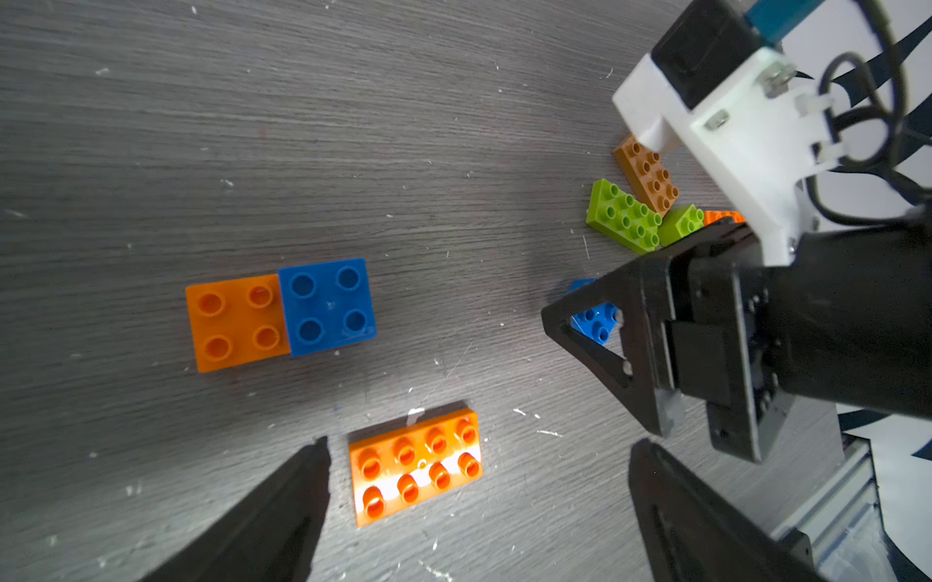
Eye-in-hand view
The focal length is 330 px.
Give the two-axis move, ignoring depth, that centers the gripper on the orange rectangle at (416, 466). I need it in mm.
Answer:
26 to the left, 58 down
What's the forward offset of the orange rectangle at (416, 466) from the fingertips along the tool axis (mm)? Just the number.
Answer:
40
